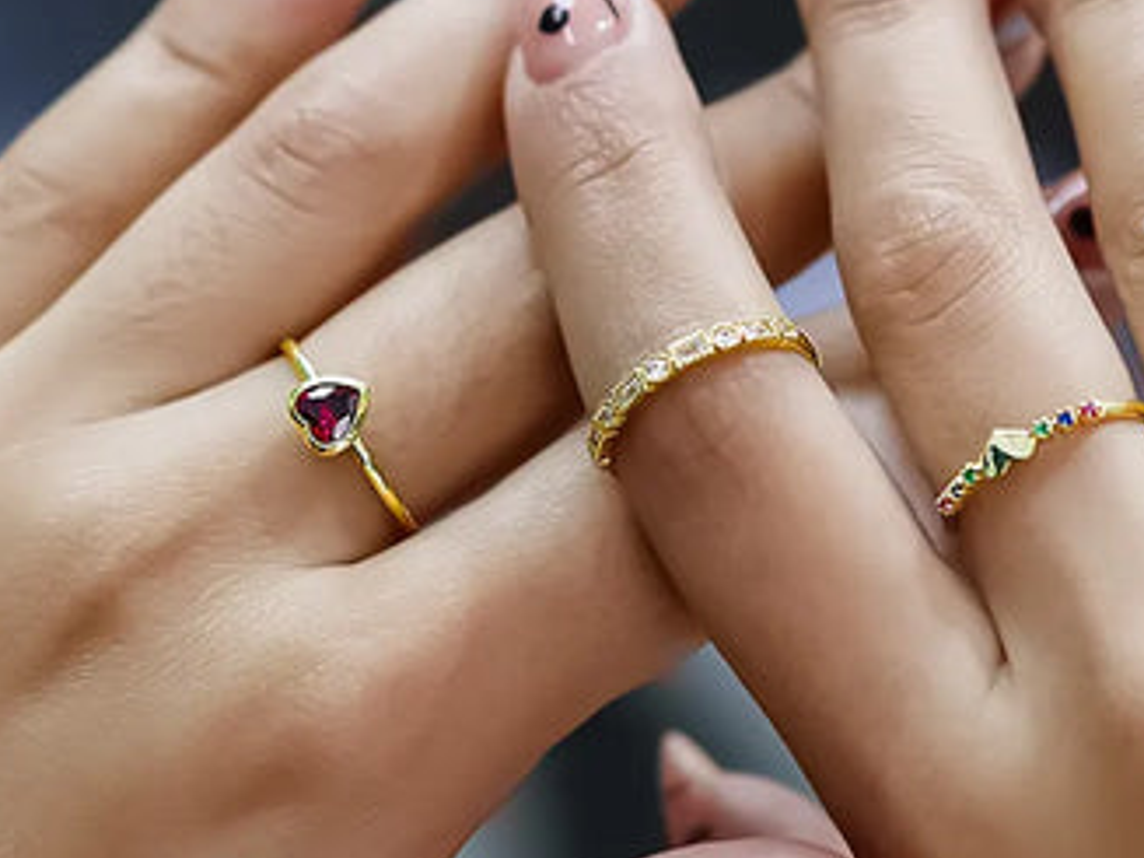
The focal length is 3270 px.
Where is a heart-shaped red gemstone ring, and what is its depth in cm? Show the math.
Location: (337, 425)
Opposite edges: (281, 341), (414, 530)
Size in the image = sqrt((414 - 281)^2 + (530 - 341)^2) = 231 px
True size ≈ 1.9 cm
Distance = focal length * true size / size in the image = 3270 * 1.9 / 231 = 26.9 cm
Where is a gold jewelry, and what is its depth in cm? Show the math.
Location: (687, 362)
Opposite edges: (592, 421), (785, 316)
Size in the image = sqrt((785 - 592)^2 + (421 - 316)^2) = 220 px
True size ≈ 1.7 cm
Distance = focal length * true size / size in the image = 3270 * 1.7 / 220 = 25.3 cm
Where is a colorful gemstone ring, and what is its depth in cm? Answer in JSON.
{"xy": [1030, 443], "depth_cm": 24.6}
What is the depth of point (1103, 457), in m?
0.245
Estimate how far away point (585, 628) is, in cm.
26.3
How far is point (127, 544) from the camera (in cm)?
26.3
